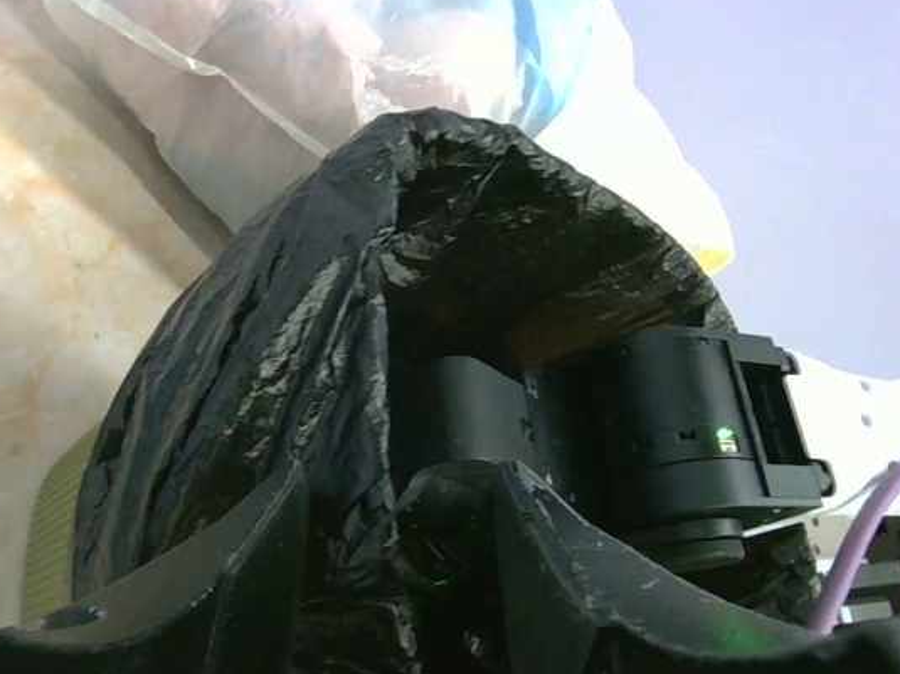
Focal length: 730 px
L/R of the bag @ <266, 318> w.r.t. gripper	left
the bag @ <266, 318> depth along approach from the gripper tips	3.4 centimetres
